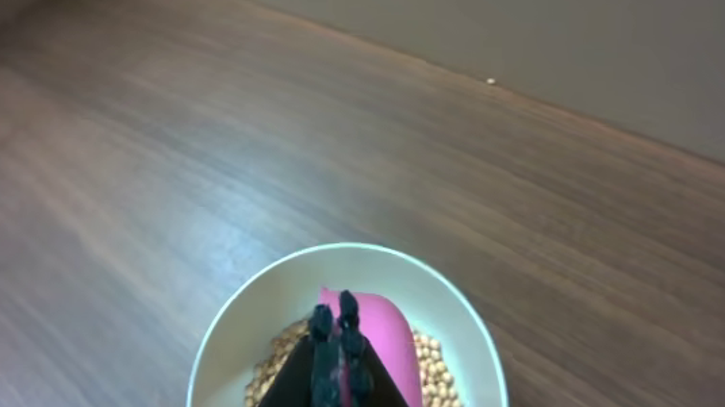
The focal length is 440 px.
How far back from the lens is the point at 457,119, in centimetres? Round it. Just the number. 45
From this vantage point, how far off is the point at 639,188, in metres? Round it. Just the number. 0.39
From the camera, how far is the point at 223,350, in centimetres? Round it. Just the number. 26
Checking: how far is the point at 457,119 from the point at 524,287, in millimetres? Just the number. 181
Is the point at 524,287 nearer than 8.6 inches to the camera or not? No.
